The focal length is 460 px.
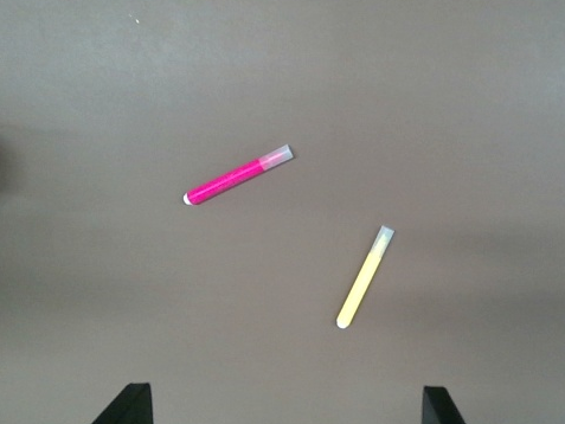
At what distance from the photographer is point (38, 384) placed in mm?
608

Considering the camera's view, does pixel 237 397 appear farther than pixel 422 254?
Yes

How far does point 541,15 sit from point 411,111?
0.538 feet

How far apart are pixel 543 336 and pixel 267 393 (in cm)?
34.9

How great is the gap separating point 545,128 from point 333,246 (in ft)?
0.881

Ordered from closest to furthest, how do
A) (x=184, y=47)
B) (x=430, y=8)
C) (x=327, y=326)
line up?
(x=430, y=8) < (x=184, y=47) < (x=327, y=326)

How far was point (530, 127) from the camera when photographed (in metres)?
0.481

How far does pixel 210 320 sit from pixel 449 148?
1.139ft

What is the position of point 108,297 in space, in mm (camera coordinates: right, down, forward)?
(-211, 105, 574)

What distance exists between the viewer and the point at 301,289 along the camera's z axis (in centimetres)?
54.6

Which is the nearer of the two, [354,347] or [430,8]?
[430,8]

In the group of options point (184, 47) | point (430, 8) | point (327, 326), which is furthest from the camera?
point (327, 326)

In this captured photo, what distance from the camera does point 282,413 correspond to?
0.581 m

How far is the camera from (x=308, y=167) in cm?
51.7

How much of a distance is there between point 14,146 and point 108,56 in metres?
0.152

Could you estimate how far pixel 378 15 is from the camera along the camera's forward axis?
47.9 cm

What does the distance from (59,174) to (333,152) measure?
1.034ft

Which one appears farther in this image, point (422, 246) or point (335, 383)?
point (335, 383)

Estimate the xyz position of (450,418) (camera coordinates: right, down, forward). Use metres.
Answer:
(0.046, 0.057, 0.119)

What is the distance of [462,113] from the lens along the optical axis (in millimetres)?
487

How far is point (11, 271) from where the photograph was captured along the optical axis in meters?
0.580

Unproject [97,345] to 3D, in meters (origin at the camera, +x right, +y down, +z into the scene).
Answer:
(-0.231, 0.168, 0.588)

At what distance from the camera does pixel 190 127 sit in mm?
523
